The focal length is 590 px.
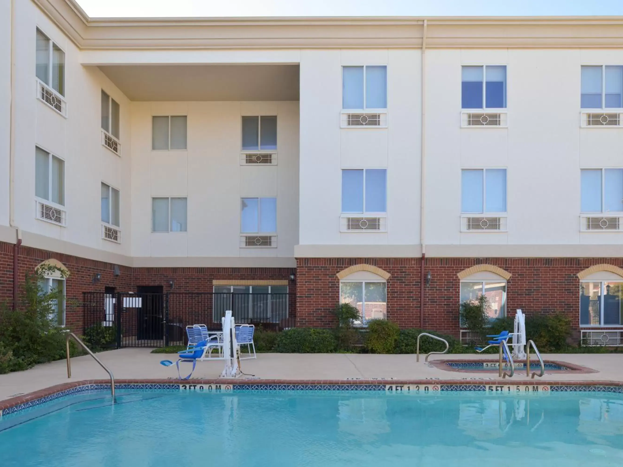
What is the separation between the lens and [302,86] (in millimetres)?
16964

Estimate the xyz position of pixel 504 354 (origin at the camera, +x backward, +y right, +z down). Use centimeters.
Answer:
(-1418, 463, 291)

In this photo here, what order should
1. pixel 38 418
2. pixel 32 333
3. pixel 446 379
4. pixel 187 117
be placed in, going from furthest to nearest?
pixel 187 117, pixel 32 333, pixel 446 379, pixel 38 418

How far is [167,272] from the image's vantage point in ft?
65.0

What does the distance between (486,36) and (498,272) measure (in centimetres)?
666

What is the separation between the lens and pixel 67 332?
10851mm

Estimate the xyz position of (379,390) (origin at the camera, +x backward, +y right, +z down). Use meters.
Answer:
(-10.15, 1.16, 2.70)

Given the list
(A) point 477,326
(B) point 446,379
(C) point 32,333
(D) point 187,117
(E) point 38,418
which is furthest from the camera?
(D) point 187,117

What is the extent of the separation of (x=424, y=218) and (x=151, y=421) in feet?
33.6

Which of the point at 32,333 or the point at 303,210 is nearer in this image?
the point at 32,333

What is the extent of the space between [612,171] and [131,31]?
14.2 meters

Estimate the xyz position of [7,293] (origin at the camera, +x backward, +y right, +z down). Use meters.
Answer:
(-12.83, -6.47, 1.28)

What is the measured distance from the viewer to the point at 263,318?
18995mm

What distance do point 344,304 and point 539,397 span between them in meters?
6.85

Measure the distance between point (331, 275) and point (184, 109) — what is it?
8094mm

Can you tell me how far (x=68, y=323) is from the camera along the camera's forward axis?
15.4m

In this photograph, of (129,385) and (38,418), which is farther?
(129,385)

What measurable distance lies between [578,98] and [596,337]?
6731 mm

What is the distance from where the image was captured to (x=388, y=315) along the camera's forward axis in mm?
16485

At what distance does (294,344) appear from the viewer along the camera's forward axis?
1519 centimetres

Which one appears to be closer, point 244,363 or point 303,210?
point 244,363

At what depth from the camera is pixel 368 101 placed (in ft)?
55.9

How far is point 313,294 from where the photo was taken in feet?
54.1
